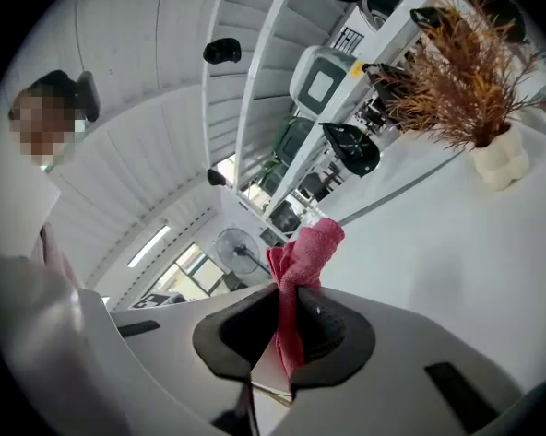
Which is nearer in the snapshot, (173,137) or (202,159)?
(173,137)

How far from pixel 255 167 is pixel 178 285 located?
443.4 centimetres

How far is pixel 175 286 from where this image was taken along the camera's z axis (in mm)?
3655

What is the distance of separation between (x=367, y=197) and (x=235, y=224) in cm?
440.8

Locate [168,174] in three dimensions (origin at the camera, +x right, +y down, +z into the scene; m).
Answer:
(-1.902, -0.766, 2.172)

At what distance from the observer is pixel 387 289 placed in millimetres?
178

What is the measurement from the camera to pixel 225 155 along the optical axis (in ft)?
4.996

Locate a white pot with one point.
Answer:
(502, 161)

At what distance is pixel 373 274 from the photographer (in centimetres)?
23.2

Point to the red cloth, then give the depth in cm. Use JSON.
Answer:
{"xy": [300, 267], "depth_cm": 9.9}

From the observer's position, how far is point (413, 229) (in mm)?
204

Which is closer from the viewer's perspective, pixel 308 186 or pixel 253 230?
pixel 308 186

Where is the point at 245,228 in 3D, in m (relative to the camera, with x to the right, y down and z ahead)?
(-0.911, 0.340, 4.637)

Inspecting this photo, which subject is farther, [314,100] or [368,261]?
[314,100]

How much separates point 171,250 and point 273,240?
3286 millimetres

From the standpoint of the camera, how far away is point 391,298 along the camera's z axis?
0.160m

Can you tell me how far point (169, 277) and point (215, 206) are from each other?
2756 mm

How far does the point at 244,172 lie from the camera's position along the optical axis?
127.3 centimetres

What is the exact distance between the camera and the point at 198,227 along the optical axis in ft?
14.067
